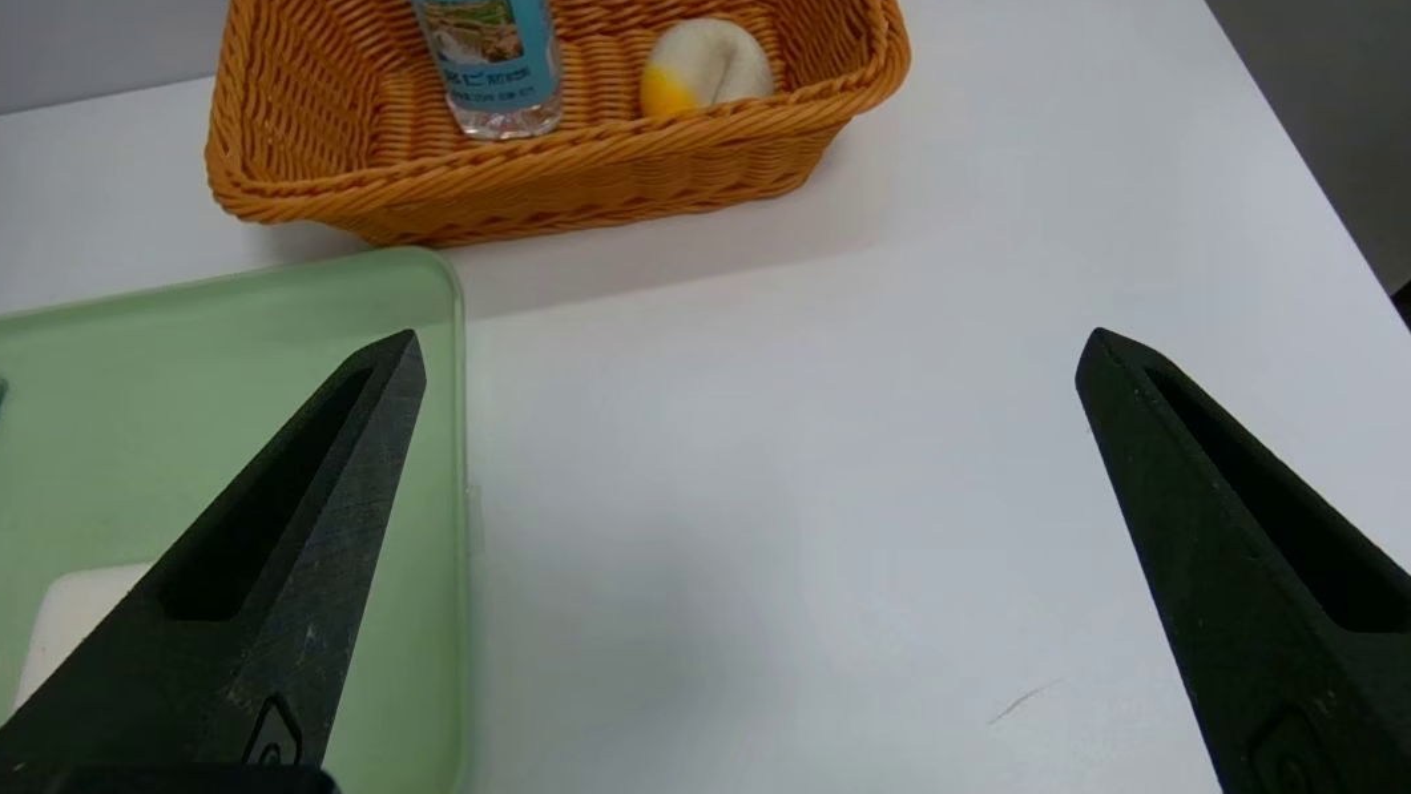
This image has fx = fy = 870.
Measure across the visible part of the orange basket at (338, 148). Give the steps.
Real span: about 29.8 cm
Edge pixels: (217, 78), (902, 78)
Span in pixels = 902 - 217 = 685 px
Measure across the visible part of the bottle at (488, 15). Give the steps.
Real span: about 5.7 cm
Edge pixels: (423, 30), (546, 3)
Span in pixels = sqrt((546 - 423)^2 + (30 - 3)^2) = 126 px
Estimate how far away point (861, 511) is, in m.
0.350
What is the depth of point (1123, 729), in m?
0.301
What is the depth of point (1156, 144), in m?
0.421
